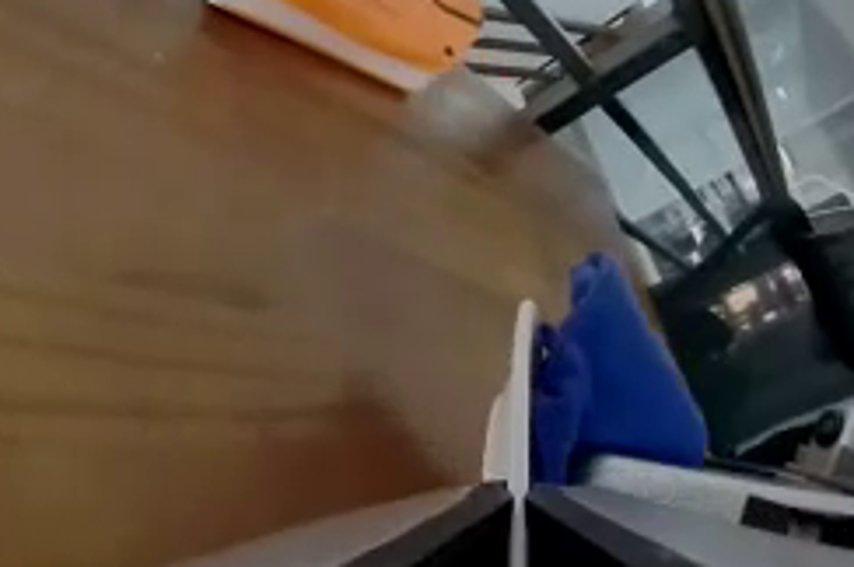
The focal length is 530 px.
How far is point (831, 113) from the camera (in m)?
3.809
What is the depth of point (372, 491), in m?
0.173
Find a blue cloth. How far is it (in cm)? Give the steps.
Location: (603, 379)
Edges: (593, 257), (619, 451)
Size in pixels = √((619 − 593)² + (451 − 257)²) = 196 px
Physical size ≈ 6.7 cm
Distance = focal length × physical size ÷ size in pixels = 530 × 6.7 ÷ 196 = 18.1 cm
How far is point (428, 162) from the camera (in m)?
0.328
